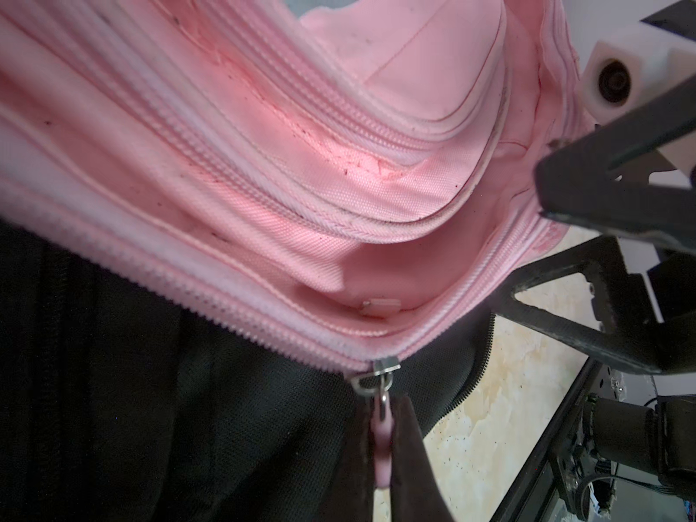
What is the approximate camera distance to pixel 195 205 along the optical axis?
0.261 feet

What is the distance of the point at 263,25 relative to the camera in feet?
0.237

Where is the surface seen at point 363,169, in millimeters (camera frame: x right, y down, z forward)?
(6, -30, 103)

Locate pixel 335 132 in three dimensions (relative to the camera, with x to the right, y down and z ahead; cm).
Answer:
(-0.3, -3.8, 9.2)

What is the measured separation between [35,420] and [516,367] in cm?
33.7

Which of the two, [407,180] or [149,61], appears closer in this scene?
[149,61]

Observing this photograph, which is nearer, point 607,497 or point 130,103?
point 130,103

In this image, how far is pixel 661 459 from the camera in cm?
26.2

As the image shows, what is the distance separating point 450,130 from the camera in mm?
117

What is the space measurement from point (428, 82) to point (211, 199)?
0.089 m

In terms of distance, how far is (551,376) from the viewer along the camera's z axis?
325 mm

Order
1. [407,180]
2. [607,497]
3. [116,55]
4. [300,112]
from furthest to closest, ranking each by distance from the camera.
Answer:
[607,497] > [407,180] > [300,112] > [116,55]

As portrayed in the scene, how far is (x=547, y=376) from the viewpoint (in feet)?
1.047

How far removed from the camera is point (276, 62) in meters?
0.077

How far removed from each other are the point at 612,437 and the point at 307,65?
450mm

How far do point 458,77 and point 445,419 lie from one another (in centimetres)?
22.4

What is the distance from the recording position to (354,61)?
0.092 meters

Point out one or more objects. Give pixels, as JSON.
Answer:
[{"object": "slider", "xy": [375, 375]}]
